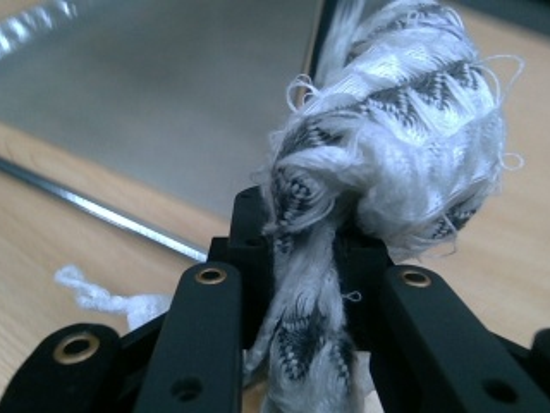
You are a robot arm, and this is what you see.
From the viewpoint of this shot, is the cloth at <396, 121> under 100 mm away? yes
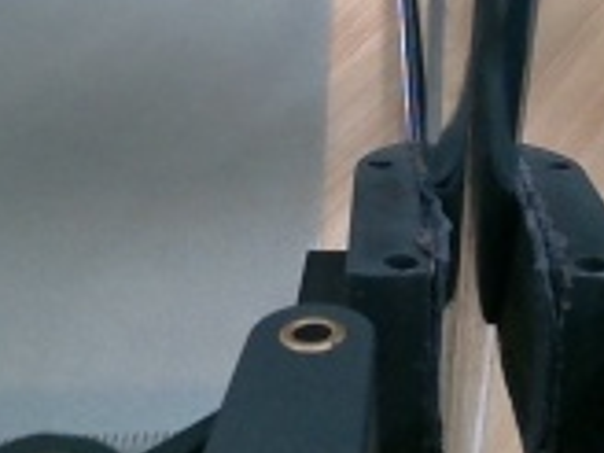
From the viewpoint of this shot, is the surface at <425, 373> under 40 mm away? no
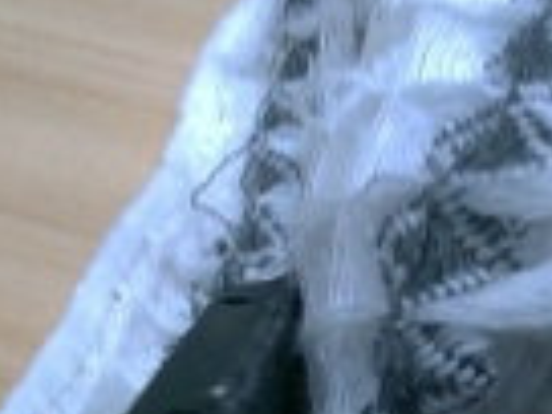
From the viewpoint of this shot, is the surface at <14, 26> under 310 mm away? yes
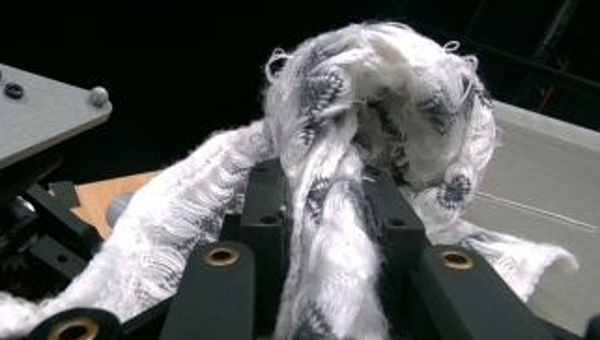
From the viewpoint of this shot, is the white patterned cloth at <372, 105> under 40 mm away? no
